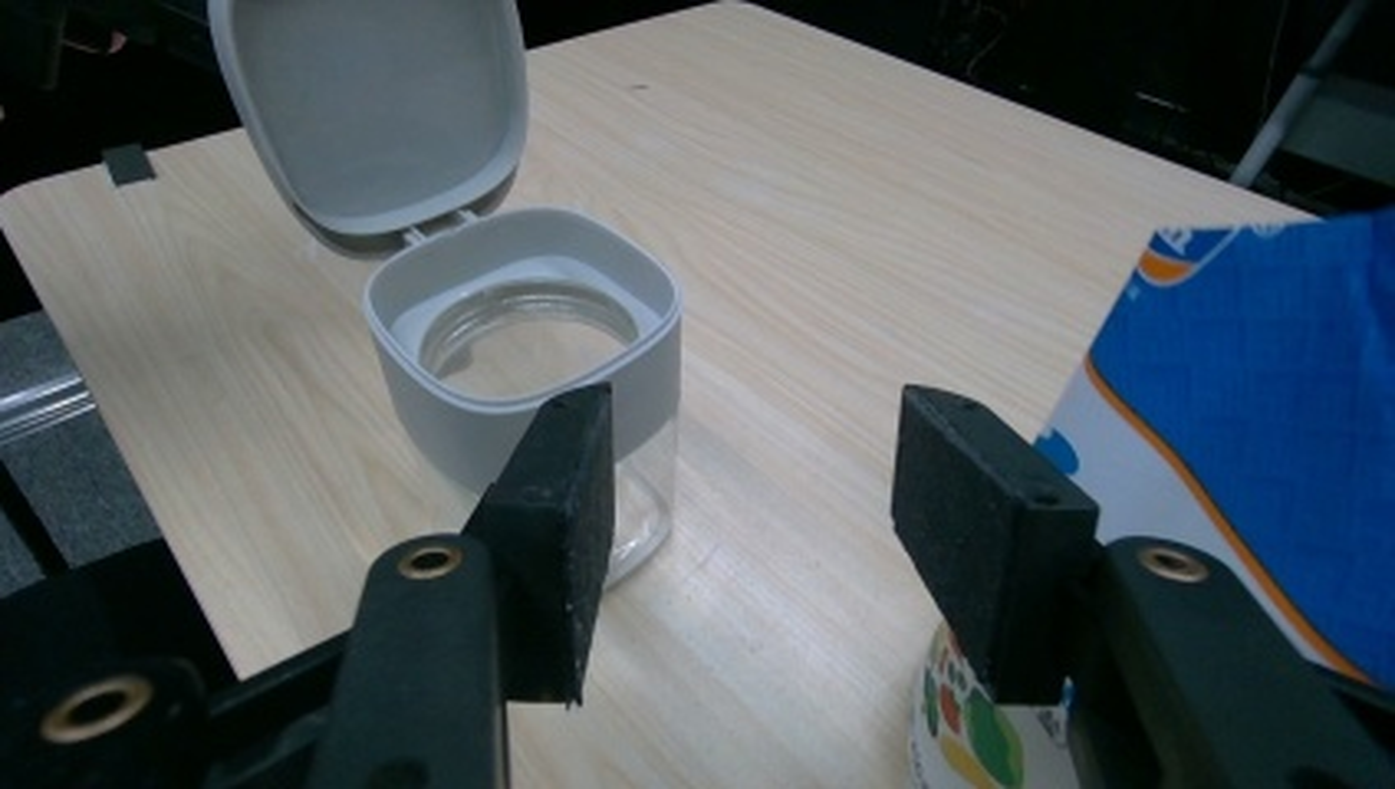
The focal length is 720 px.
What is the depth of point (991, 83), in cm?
185.9
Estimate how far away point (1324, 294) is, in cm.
9.5
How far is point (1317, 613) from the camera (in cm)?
9.0
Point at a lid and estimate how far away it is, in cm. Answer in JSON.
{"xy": [376, 87], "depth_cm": 18.9}
